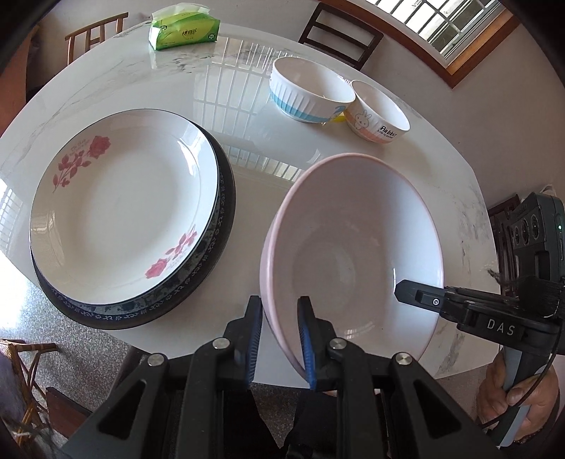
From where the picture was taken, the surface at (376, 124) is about 23.7 centimetres away.
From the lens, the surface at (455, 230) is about 31.8 centimetres away.
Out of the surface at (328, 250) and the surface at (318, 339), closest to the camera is the surface at (318, 339).
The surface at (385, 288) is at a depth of 17.6 centimetres.
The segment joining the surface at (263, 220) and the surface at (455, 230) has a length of 37.8 centimetres.
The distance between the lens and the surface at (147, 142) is 15.4 centimetres.
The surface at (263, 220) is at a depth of 19.1 centimetres.
